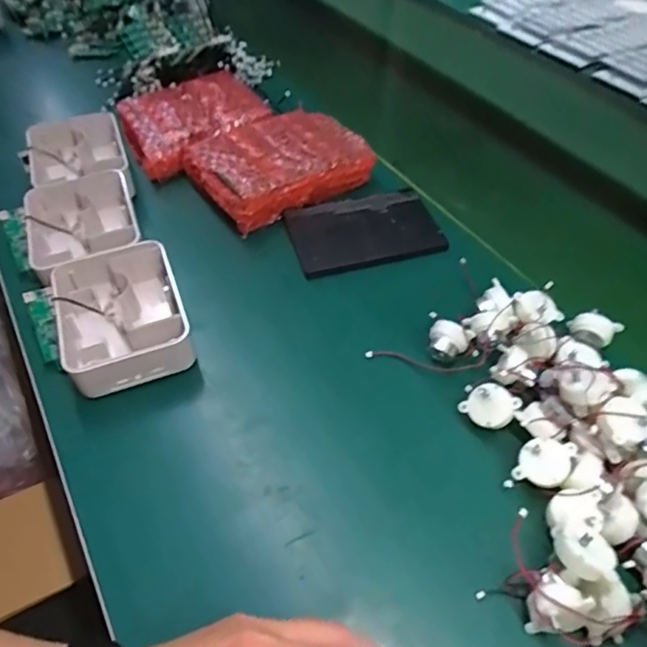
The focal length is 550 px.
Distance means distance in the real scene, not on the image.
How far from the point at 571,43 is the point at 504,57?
10.0cm

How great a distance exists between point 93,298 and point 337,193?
0.896 ft

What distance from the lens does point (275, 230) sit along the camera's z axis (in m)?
0.571

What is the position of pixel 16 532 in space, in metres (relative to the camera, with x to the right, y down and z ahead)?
(-0.403, 0.274, 0.721)

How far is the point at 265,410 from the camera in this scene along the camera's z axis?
0.442 metres

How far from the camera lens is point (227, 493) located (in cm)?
39.8

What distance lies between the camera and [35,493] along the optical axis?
74.5cm

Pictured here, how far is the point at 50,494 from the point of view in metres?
0.744

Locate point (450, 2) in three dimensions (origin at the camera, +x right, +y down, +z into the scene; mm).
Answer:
(236, -599, 1026)

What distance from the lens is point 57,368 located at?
1.537 feet

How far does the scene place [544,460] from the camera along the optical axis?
1.241ft

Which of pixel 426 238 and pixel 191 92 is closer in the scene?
pixel 426 238

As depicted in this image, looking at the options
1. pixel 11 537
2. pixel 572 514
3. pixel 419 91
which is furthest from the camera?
pixel 419 91

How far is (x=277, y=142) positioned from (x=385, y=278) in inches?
8.39

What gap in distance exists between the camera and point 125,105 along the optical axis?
2.155 feet

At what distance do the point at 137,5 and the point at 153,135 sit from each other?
1.240 feet

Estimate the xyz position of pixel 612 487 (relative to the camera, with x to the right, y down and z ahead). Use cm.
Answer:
(19.2, 10.9, 36.5)

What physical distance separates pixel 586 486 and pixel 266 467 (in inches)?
8.72

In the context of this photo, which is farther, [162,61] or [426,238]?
[162,61]

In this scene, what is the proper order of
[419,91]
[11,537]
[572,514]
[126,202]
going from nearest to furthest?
[572,514] → [126,202] → [11,537] → [419,91]

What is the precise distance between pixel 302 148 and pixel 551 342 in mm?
321

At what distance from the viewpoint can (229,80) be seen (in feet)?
2.328

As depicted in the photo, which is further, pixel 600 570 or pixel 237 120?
pixel 237 120
